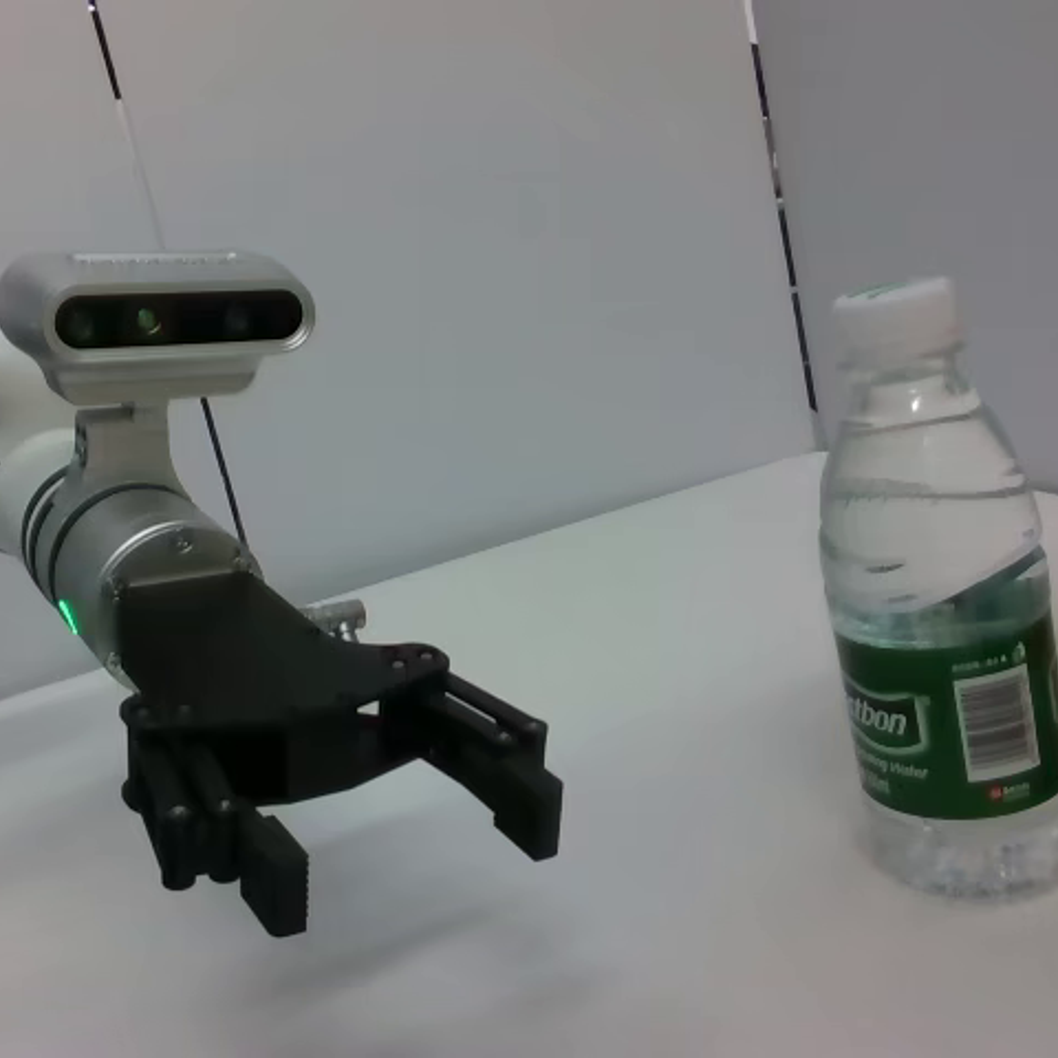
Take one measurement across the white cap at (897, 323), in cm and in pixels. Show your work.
Physical span: about 2.1 cm
Opposite edges: (890, 284), (905, 362)
Span in pixels = sqrt((905 - 890)^2 + (362 - 284)^2) = 79 px
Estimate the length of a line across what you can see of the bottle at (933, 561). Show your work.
Physical span: about 17.8 cm
Opposite edges: (889, 288), (989, 899)
Span in pixels = sqrt((989 - 889)^2 + (899 - 288)^2) = 619 px
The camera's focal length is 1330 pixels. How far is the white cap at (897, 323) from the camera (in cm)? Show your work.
Depth = focal length * physical span / span in pixels = 1330 * 2.1 / 79 = 35.4 cm
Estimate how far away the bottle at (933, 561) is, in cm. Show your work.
Depth = focal length * physical span / span in pixels = 1330 * 17.8 / 619 = 38.2 cm
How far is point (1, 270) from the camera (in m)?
0.81
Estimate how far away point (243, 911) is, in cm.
49.0
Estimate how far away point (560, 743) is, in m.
0.56
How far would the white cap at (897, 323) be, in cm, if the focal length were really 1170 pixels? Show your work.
Depth = focal length * physical span / span in pixels = 1170 * 2.1 / 79 = 31.1 cm
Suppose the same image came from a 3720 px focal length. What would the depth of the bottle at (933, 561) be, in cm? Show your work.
Depth = focal length * physical span / span in pixels = 3720 * 17.8 / 619 = 107.0 cm
